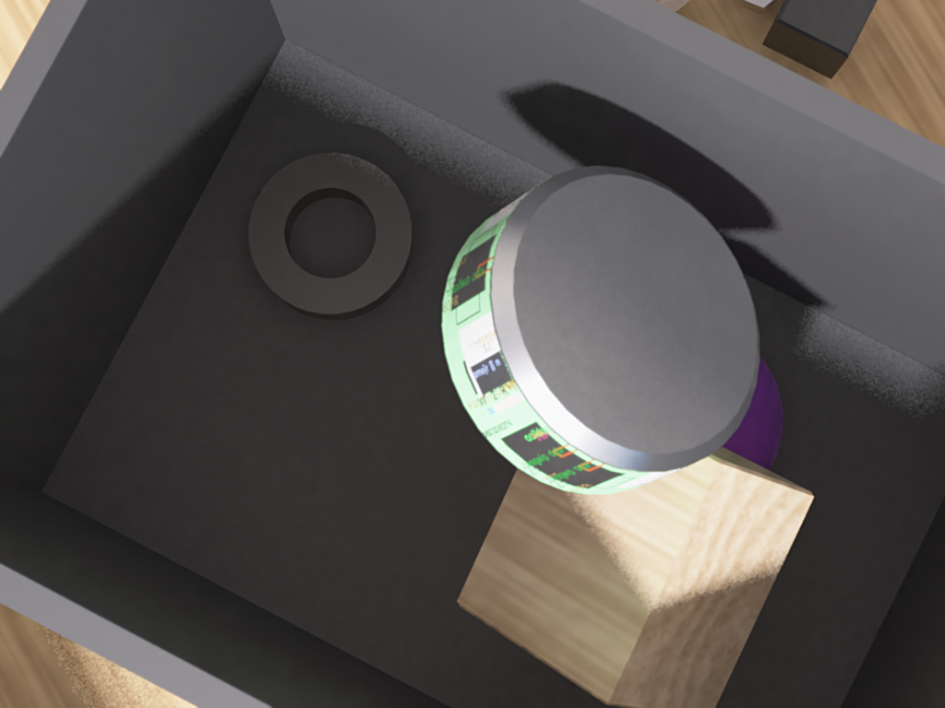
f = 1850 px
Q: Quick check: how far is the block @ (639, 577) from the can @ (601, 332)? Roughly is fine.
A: 80 mm.
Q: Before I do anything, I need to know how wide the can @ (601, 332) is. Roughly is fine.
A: 87 mm.
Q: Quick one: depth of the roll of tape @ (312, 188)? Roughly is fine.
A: 646 mm.
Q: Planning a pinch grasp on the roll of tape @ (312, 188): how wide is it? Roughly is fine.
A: 57 mm.
